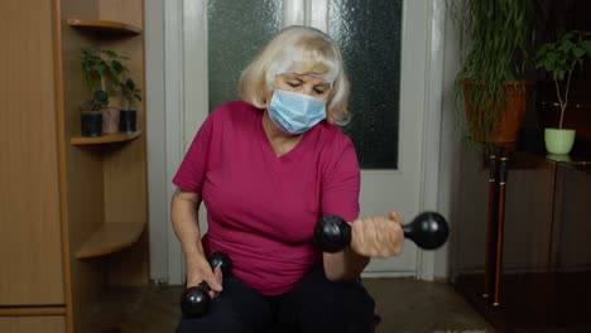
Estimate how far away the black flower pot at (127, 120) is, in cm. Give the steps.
Edge pixels: (127, 108), (127, 132)
Actual size: about 9.5 cm
Apparent size = 132 - 108 = 24 px
Focal length: about 620 px
Depth = focal length * actual size / apparent size = 620 * 9.5 / 24 = 245.4 cm
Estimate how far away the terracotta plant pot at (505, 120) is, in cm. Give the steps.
Edge pixels: (462, 84), (530, 84)
Actual size: about 25.8 cm
Apparent size = 530 - 462 = 68 px
Depth = focal length * actual size / apparent size = 620 * 25.8 / 68 = 235.2 cm
